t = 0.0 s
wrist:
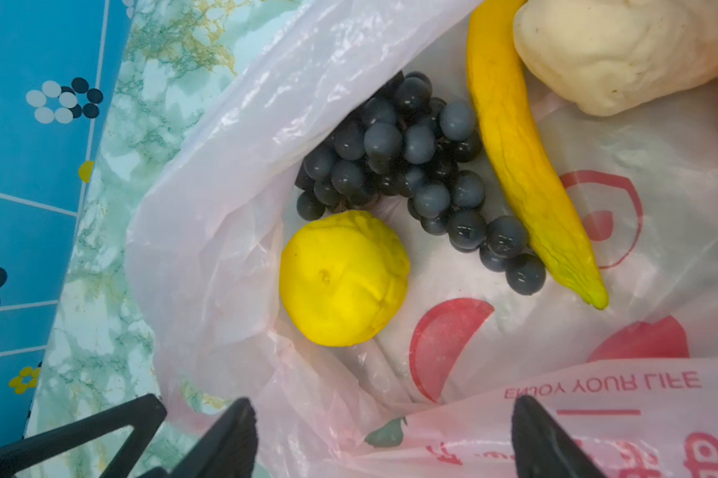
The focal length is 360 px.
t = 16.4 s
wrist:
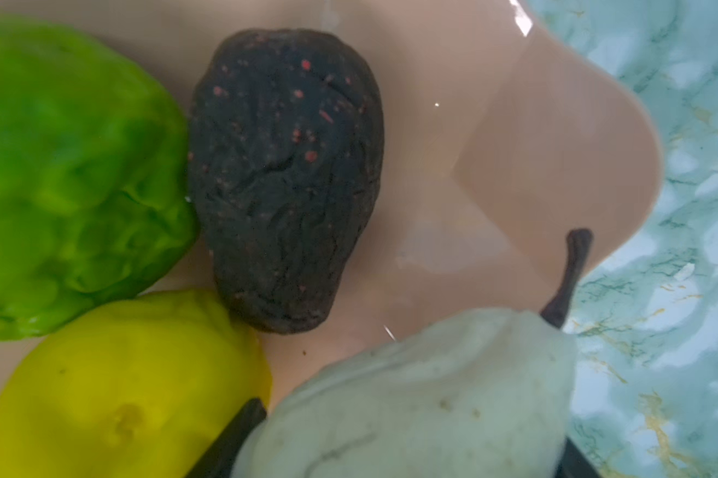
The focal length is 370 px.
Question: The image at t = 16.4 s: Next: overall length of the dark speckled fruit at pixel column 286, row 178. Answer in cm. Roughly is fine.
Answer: 8 centimetres.

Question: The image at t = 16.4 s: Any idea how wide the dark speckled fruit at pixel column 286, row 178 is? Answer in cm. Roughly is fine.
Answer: 5 centimetres.

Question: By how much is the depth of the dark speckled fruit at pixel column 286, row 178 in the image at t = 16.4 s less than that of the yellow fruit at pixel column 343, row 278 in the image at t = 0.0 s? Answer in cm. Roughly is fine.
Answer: 9 centimetres.

